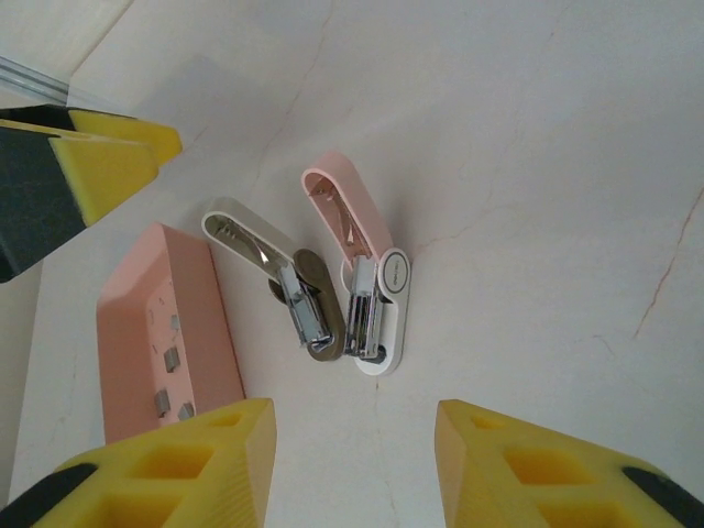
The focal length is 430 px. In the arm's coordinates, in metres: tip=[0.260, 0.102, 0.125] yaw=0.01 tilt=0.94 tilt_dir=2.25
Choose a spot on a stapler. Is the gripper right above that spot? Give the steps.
Stapler: at (380, 266)
Where the gripper would land: (532, 392)
Error right in the image ≈ -0.059 m
Error up in the image ≈ 0.058 m
Image right, in the arm's axes = (cos(yaw), sin(yaw)) = (cos(0.01), sin(0.01)) = (1.000, 0.010)
Image up, in the arm's axes = (-sin(yaw), cos(yaw)) = (-0.010, 1.000)
Move = error right × image right + error up × image up = -0.059 × (1.000, 0.010) + 0.058 × (-0.010, 1.000) = (-0.060, 0.057) m
Goal = tip + move = (0.260, 0.102) + (-0.060, 0.057) = (0.200, 0.159) m
Distance to move = √((-0.060)² + 0.057²) = 0.083 m
Lined up (within 0.02 m)? 0.083 ≥ 0.02, so no
